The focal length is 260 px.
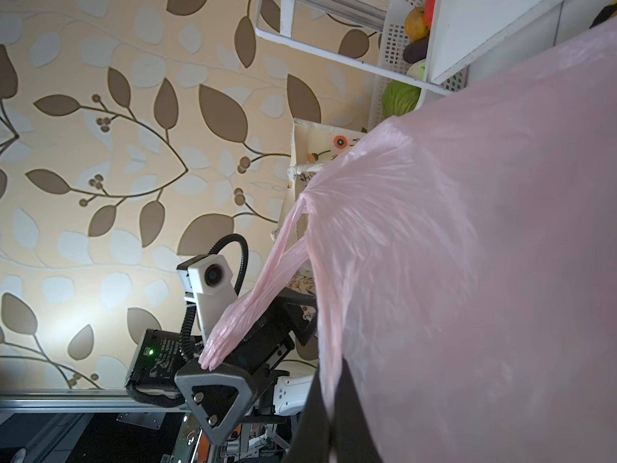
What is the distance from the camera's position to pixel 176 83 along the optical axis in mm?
654

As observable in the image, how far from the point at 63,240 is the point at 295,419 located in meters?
0.65

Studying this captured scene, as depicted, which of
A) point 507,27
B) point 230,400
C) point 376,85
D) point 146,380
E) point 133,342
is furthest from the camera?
point 133,342

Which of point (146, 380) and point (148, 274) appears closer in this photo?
point (146, 380)

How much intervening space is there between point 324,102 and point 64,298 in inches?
30.71

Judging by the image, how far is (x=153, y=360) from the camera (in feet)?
0.97

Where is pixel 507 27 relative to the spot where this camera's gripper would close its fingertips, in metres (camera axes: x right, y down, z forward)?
(0.141, -0.192, 0.081)

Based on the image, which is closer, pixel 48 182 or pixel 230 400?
pixel 230 400

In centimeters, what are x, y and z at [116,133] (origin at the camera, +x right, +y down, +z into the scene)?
(-44.6, -21.6, 65.0)

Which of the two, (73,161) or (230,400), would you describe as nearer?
(230,400)

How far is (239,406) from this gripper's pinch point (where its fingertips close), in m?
0.15

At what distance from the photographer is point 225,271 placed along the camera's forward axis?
0.29 meters

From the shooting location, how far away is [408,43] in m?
0.62

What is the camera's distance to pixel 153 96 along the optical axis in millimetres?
651

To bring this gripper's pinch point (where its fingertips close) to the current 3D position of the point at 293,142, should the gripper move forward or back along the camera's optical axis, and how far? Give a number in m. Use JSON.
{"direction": "forward", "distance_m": 0.386}

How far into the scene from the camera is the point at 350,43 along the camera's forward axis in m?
0.70

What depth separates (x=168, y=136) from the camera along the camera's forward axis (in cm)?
66.4

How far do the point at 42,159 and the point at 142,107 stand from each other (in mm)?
236

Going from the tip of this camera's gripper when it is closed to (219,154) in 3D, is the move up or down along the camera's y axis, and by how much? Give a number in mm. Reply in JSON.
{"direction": "up", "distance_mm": 234}

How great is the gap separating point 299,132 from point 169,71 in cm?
40.7

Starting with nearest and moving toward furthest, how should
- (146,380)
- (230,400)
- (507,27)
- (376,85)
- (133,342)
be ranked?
1. (507,27)
2. (230,400)
3. (146,380)
4. (376,85)
5. (133,342)

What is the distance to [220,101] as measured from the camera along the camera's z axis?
2.198 ft

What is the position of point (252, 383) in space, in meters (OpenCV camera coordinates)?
(-0.040, 0.107, 0.202)

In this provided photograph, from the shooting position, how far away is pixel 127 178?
662mm

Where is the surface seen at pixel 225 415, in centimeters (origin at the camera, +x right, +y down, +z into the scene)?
(-6.7, 14.2, 22.5)

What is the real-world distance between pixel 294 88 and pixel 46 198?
0.63 meters

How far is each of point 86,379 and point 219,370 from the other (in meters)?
0.71
